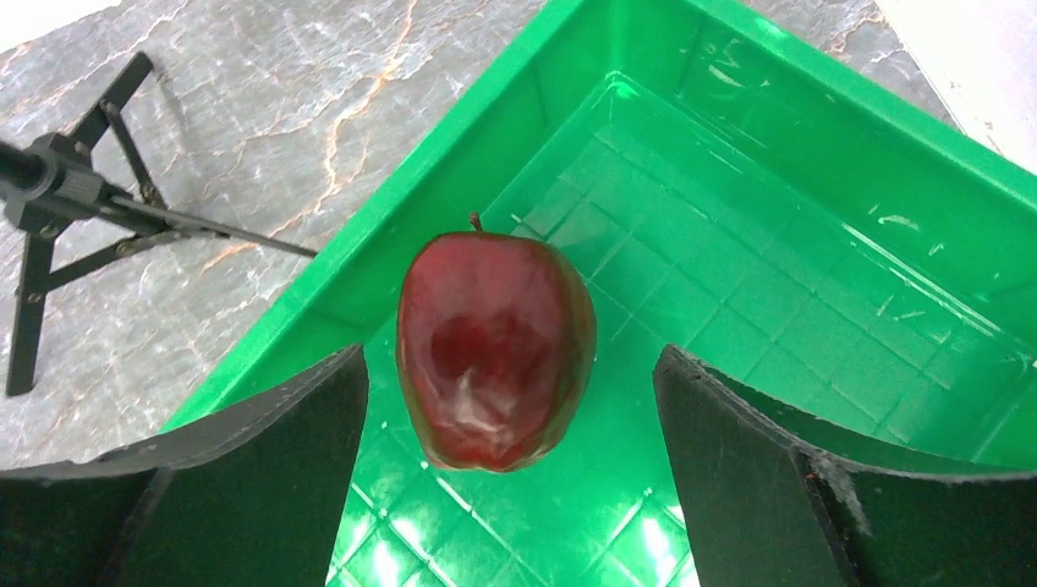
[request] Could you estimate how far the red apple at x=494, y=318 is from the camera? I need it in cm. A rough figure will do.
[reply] 16 centimetres
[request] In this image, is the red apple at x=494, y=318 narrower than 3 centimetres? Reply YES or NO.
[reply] NO
